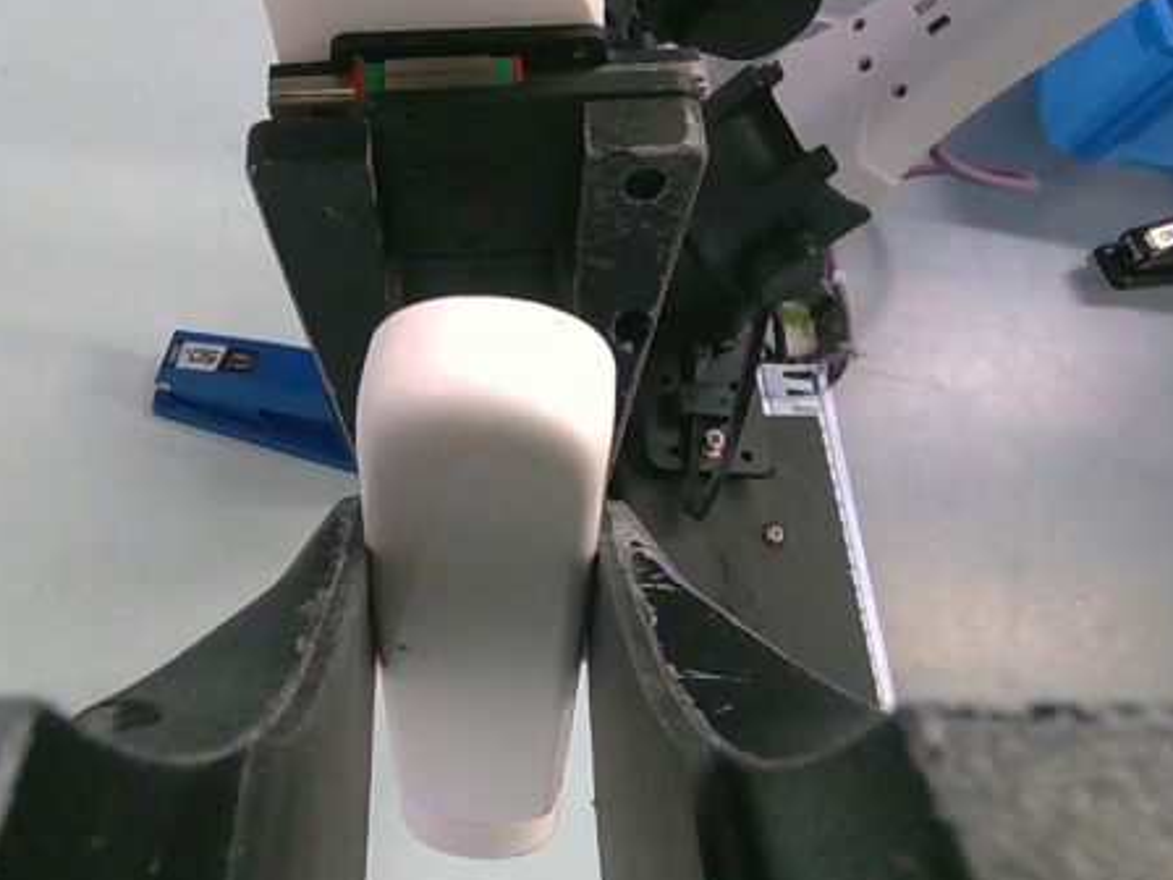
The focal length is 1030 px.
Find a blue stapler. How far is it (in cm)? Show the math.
Location: (242, 388)
Edge pixels: (250, 441), (277, 345)
Size in the image = √((277 - 250)² + (441 - 345)²) = 100 px
Actual size ≈ 4.7 cm
Distance from the camera = focal length × actual size / size in the image = 1030 × 4.7 / 100 = 48.4 cm
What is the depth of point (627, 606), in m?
0.117
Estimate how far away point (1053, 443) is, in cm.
60.1
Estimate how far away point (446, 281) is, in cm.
22.5
